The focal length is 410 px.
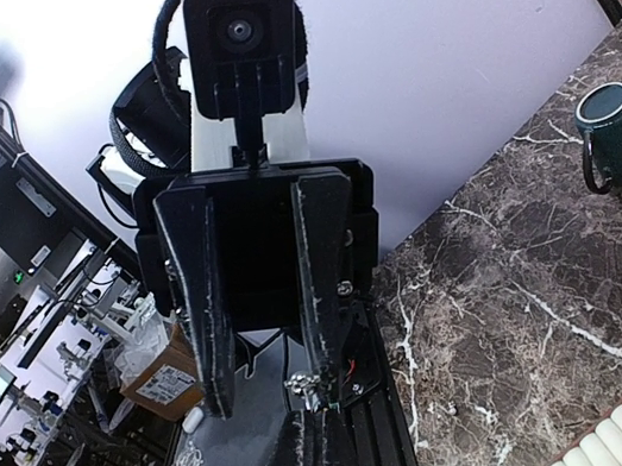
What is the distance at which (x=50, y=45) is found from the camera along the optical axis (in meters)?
0.564

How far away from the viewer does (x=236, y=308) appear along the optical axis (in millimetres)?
172

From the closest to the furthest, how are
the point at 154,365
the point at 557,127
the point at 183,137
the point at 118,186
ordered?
1. the point at 183,137
2. the point at 118,186
3. the point at 557,127
4. the point at 154,365

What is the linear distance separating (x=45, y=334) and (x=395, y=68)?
0.878m

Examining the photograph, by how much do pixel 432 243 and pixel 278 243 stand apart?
48.2 cm

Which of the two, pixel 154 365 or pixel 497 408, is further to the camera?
pixel 154 365

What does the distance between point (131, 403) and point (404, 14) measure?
1.991m

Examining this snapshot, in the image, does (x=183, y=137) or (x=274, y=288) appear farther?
(x=183, y=137)

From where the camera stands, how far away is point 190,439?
73.0cm

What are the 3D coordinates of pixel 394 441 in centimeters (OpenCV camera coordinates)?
(8.8, 22.1, 38.8)

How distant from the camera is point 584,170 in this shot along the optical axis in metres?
0.354

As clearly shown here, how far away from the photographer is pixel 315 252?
0.124 meters

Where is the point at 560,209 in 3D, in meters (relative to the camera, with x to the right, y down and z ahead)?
(0.297, -0.026, 0.423)

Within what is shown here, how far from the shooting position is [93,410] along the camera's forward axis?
119.81 inches

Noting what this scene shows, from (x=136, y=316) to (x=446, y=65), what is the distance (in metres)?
0.833

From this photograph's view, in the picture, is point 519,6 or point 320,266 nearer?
point 320,266

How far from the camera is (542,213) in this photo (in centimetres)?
44.5

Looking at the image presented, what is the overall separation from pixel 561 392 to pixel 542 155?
0.362 m

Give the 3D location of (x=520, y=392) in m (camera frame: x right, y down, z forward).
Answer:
(0.188, 0.145, 0.315)

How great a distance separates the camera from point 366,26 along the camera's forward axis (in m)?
0.596

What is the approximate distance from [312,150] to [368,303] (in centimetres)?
26.5

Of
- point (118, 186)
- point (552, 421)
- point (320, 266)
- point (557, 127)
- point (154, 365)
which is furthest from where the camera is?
point (154, 365)

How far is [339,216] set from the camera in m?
0.137
